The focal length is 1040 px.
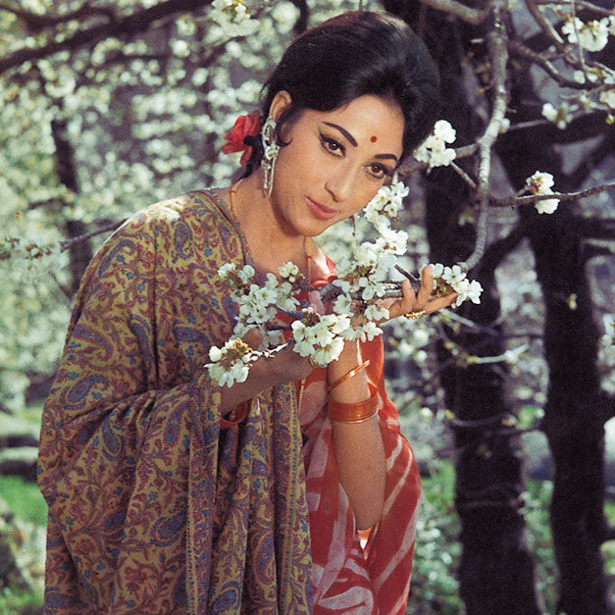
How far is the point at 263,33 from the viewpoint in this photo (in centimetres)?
625

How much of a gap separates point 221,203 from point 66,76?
278 centimetres

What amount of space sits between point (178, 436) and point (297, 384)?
0.33 metres

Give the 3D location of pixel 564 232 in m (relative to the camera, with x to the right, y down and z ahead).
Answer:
(0.92, -0.27, 3.74)

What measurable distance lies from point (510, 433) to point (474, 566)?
0.61 m

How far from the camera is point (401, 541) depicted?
2357 millimetres

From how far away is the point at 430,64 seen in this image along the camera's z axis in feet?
7.32

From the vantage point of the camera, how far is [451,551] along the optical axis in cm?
626

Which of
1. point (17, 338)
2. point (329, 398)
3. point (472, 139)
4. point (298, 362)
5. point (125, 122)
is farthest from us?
point (17, 338)

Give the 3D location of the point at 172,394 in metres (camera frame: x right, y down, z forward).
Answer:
(-0.26, 0.17, 1.99)

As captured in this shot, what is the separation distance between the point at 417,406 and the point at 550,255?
3.83ft

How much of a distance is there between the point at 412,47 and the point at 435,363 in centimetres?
218

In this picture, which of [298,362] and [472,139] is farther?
[472,139]

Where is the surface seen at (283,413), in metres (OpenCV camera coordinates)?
(-0.05, 0.22, 2.12)

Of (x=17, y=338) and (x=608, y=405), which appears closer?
(x=608, y=405)

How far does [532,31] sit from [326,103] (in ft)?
7.21

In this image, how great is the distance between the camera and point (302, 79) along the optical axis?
217cm

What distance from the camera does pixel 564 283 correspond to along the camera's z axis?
12.5 ft

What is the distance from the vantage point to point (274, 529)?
210 cm

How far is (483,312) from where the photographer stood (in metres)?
4.01

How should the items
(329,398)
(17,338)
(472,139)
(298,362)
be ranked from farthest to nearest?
(17,338) > (472,139) > (329,398) > (298,362)

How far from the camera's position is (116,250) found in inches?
82.7

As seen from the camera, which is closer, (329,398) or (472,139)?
(329,398)
